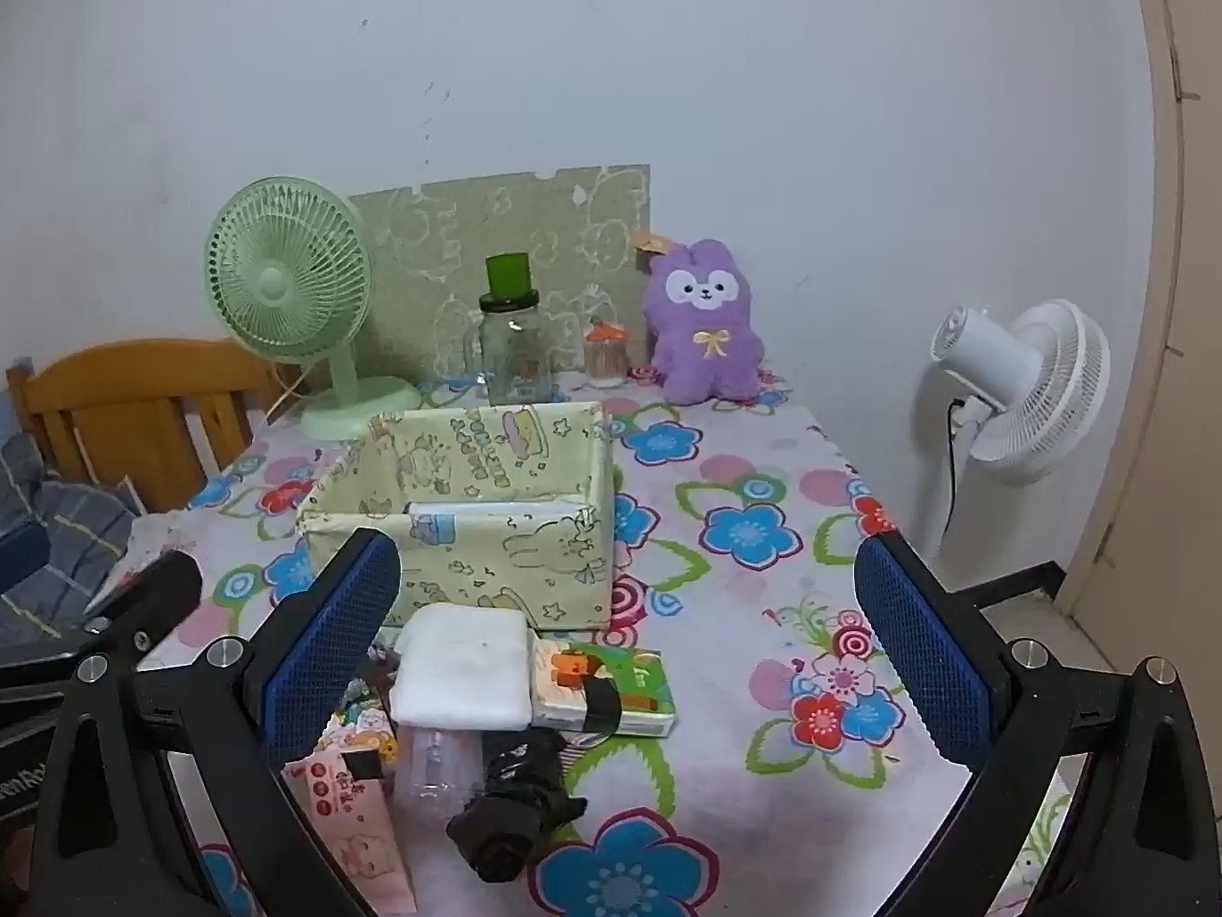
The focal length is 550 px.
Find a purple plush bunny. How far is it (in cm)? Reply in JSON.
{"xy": [697, 296], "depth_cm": 65.9}
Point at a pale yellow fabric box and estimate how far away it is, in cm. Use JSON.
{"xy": [539, 557], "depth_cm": 30.1}
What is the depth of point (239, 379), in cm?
71.9
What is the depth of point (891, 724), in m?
0.234
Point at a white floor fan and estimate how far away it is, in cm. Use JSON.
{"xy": [1038, 376], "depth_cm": 60.6}
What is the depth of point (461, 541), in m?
0.296
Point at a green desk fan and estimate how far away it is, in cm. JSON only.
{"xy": [286, 256], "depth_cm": 48.1}
